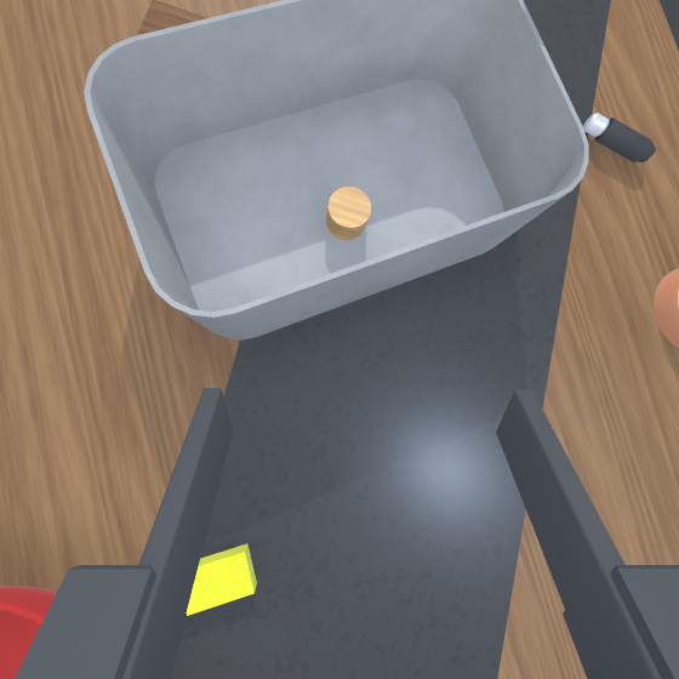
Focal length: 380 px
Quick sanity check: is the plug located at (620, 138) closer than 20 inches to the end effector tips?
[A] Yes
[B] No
A
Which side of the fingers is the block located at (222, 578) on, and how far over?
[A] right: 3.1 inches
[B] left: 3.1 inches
B
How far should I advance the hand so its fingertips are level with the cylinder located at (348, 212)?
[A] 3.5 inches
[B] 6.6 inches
B
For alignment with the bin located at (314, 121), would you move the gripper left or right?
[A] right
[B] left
B
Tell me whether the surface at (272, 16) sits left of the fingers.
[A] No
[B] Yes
B
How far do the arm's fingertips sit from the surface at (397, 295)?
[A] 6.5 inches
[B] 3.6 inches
A
